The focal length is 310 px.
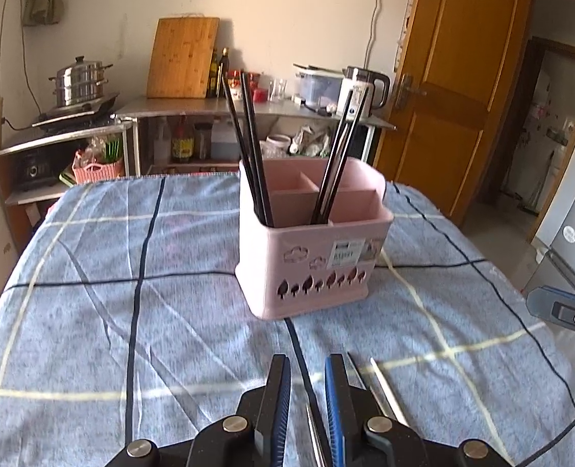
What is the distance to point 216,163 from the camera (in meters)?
1.561

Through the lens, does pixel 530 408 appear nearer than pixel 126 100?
Yes

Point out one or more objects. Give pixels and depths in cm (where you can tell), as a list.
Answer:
- pink divided utensil holder (315, 257): 30.4 cm
- blue checked tablecloth (110, 334): 27.3 cm
- wooden door (457, 94): 138.5 cm
- metal shelf (192, 107): 120.9 cm
- kettle (363, 92)
- cutting board (182, 58): 132.1 cm

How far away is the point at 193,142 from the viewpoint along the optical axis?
1495 millimetres

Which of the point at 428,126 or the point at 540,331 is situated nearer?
the point at 540,331

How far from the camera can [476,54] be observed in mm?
1256

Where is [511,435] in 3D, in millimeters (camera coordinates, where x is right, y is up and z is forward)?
(227, -195, 205)

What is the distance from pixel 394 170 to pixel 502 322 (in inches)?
53.07

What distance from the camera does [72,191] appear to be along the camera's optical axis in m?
0.518

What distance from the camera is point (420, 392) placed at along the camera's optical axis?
25.4cm

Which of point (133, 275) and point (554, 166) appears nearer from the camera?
point (133, 275)

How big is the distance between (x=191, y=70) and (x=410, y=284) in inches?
57.44

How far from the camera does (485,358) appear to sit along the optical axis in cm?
29.3

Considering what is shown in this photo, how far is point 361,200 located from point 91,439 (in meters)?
0.359

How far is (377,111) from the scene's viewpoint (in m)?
1.434

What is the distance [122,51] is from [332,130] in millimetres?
1237

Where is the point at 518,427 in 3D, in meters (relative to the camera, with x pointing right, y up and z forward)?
(0.240, -0.192, 0.211)

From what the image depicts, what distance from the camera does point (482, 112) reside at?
146.6cm
